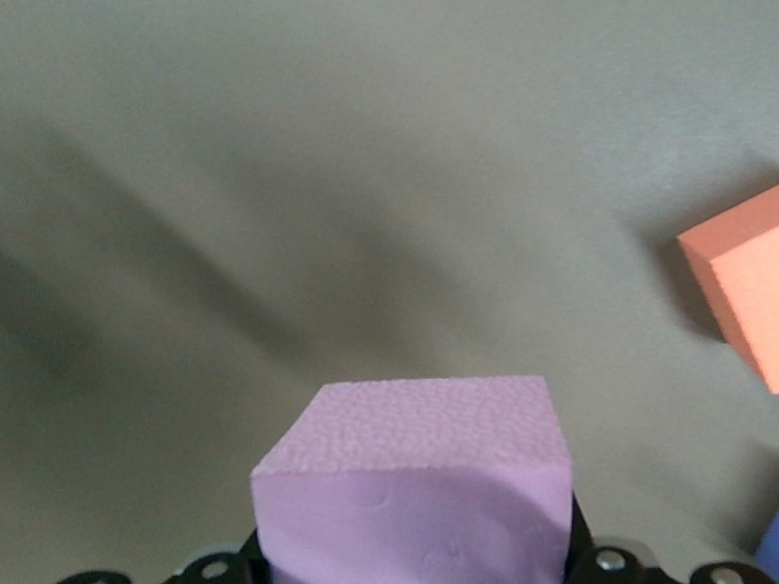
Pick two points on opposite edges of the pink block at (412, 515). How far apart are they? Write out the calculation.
Actual span ≈ 5.7 cm
Edges: (256, 515), (569, 515)
Span in pixels = 569 − 256 = 313 px
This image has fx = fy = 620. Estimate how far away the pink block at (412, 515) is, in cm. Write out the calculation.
Depth = focal length × actual span ÷ span in pixels = 620 × 5.7 ÷ 313 = 11.3 cm
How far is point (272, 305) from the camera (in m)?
0.309
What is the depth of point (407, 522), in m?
0.109
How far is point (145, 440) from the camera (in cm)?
33.2
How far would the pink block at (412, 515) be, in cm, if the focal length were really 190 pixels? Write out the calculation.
Depth = focal length × actual span ÷ span in pixels = 190 × 5.7 ÷ 313 = 3.5 cm
